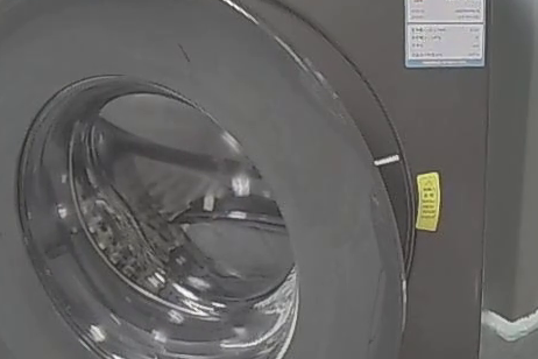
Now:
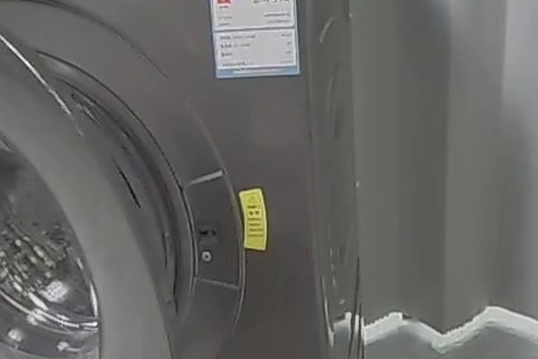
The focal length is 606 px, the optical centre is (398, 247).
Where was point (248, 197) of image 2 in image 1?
[425, 180]
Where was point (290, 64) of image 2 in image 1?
[476, 57]
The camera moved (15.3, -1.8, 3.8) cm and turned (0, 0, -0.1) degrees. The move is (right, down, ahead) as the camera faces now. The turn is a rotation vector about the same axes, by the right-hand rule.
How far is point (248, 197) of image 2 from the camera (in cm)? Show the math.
Match in image 1: (425, 180)
Lens distortion: small
Corrected for the turn = (425, 180) rotated by (0, 0, 0.1) degrees = (425, 180)
Disparity in x = 425 - 248 = 177 px
Pixels from centre = 425 - 398 = 27 px
Depth = (focal length * move right - pixels from centre * move ahead) / disparity = (606 * 15.3 - 27 * 3.8) / 177 = (9271.8 - 102.6) / 177 = 9169.2 / 177 = 51.8 cm
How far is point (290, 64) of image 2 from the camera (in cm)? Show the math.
Match in image 1: (476, 57)
Lens distortion: too large to triangulate
Estimated depth: about 46.4 cm
